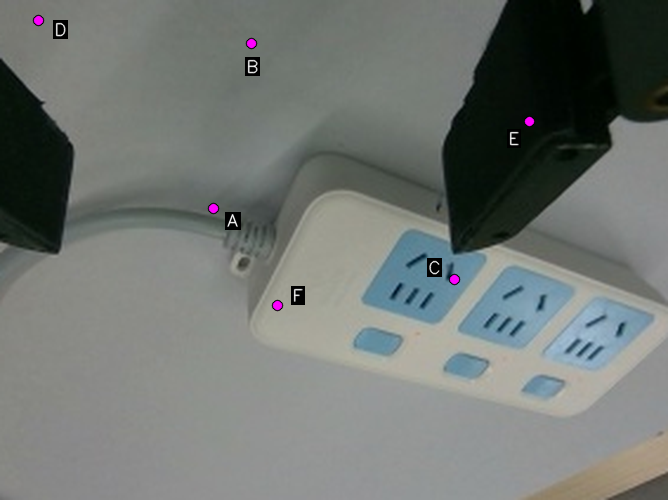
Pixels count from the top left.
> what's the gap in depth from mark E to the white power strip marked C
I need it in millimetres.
116
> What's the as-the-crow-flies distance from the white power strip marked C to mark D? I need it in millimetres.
158
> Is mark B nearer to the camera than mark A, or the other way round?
mark B
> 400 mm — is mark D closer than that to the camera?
Yes.
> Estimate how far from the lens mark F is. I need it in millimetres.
183
